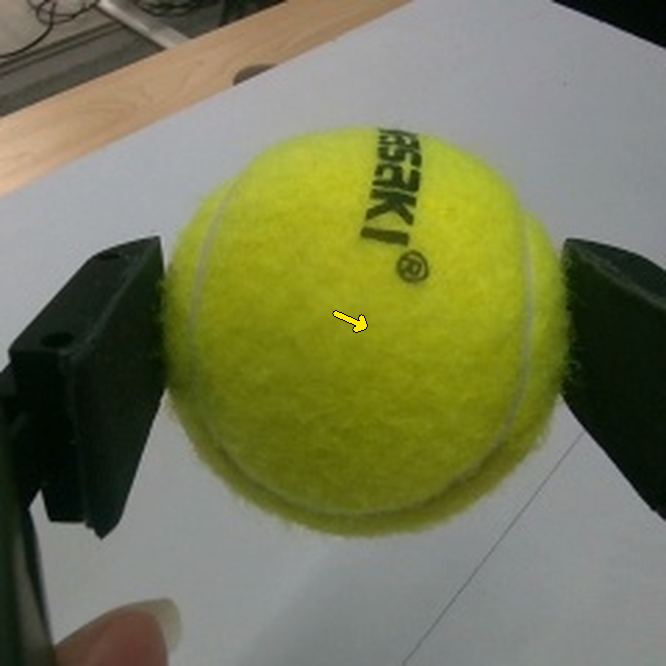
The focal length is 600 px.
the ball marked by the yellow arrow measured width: 7 cm
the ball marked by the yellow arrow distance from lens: 9 cm
